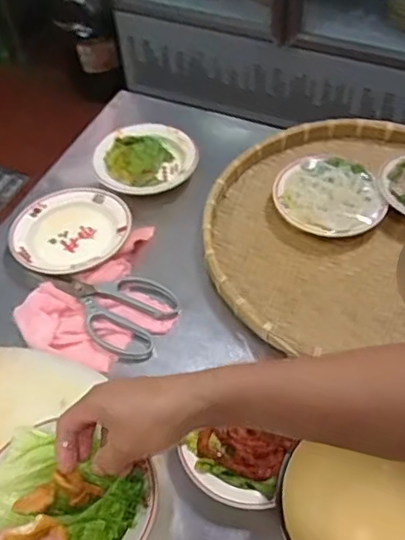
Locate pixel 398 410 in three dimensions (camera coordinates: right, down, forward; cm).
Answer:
(12.6, 9.1, 35.8)

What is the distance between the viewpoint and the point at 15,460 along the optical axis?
483 millimetres

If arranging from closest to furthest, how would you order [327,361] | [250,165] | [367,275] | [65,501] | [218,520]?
[327,361], [65,501], [218,520], [367,275], [250,165]

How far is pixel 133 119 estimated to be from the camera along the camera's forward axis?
0.99 m

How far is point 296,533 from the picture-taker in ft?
1.55

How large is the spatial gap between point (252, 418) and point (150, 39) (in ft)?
5.45

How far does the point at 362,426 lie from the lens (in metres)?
0.37

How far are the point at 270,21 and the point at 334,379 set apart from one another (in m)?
1.50

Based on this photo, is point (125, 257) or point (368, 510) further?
point (125, 257)

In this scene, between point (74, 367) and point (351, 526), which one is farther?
point (74, 367)

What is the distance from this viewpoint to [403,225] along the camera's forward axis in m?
0.73

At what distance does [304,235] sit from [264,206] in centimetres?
8.3

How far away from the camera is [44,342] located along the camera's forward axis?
0.65m

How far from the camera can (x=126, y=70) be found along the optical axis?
195.0 centimetres

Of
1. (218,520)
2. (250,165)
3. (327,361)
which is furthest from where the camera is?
(250,165)

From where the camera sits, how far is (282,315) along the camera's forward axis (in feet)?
2.19

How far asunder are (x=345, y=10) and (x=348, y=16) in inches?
0.95

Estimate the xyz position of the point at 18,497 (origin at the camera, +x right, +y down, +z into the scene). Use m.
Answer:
(-0.149, 0.185, 0.462)

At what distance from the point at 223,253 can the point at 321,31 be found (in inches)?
49.56

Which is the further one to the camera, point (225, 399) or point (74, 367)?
point (74, 367)

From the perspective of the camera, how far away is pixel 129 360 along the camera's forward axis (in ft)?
2.14

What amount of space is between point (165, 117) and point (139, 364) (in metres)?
0.48

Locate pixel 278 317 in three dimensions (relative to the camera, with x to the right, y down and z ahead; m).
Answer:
(0.090, 0.057, 0.667)
